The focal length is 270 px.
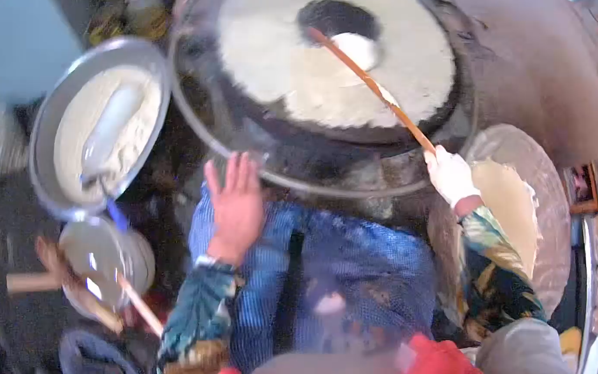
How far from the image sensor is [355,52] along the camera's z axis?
50.1 centimetres

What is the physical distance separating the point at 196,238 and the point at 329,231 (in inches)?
12.89

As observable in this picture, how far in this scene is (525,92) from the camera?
721 millimetres

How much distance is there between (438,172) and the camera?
44.3 cm

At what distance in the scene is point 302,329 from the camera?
36.6 cm

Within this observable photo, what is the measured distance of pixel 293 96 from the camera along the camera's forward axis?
471mm

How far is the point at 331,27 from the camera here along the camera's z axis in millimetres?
511

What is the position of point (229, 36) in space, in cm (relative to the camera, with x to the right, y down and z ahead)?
(-15.4, -31.3, 48.3)

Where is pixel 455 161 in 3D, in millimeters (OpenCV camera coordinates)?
(286, -50, 430)

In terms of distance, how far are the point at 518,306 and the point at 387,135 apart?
37.9 cm

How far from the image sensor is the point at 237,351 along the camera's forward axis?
0.298 meters

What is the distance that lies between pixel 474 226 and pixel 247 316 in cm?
39.1

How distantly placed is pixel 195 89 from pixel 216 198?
0.230m

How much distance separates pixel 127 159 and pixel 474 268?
0.881m

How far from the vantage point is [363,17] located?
1.733 ft

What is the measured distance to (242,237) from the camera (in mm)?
378

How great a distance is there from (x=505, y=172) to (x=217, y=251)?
38.48 inches

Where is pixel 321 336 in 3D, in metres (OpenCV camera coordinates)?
(0.028, 0.220, 0.351)
